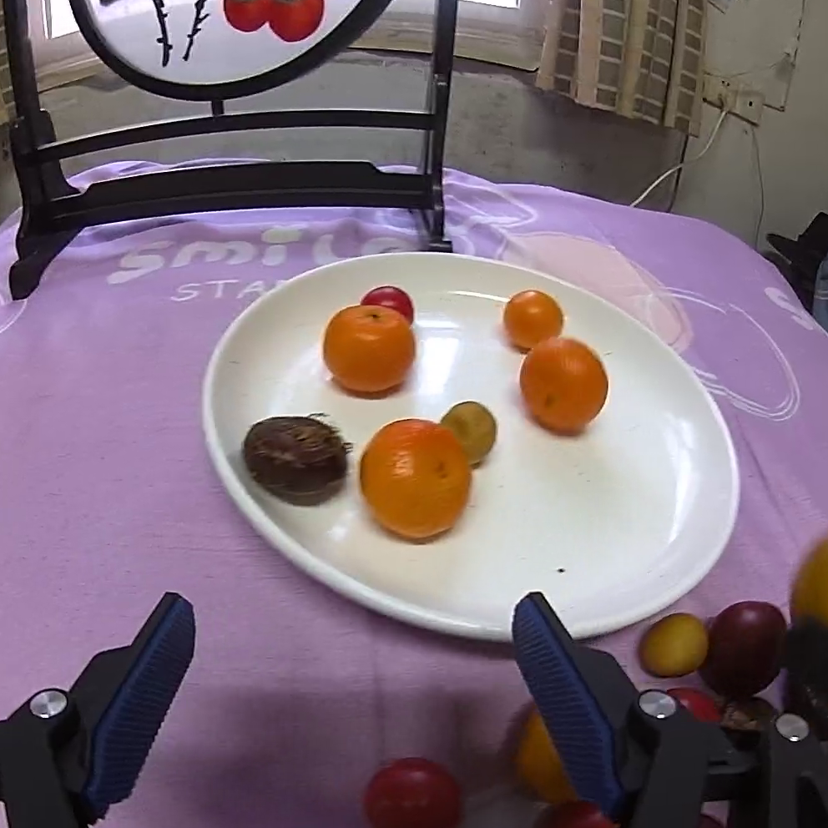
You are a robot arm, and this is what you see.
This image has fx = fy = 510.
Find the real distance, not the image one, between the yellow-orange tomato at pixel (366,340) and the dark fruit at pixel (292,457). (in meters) about 0.077 meters
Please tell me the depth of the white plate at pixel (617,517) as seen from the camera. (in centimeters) about 20.7 centimeters
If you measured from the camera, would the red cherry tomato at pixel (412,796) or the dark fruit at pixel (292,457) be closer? the red cherry tomato
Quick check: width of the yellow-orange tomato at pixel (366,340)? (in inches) about 1.7 inches
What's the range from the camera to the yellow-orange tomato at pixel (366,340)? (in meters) about 0.232 meters
